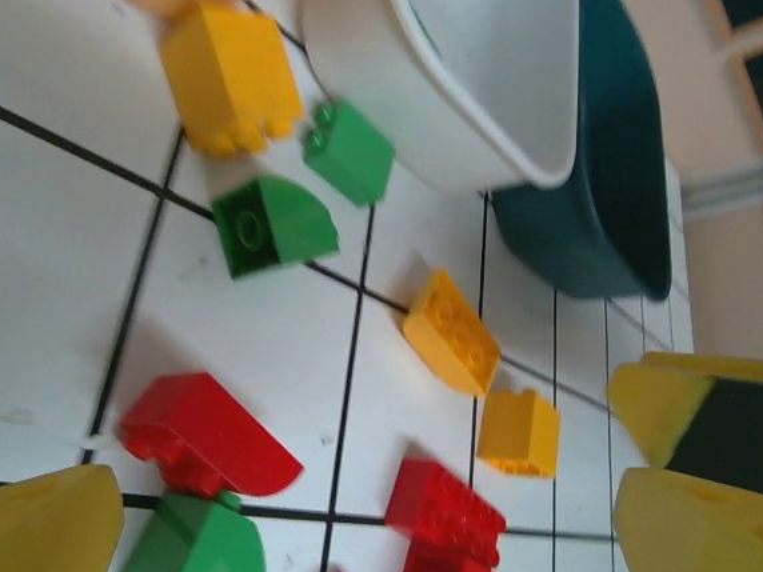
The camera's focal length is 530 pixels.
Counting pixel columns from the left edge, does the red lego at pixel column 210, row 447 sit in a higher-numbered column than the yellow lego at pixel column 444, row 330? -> no
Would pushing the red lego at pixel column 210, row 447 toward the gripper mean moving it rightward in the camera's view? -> yes
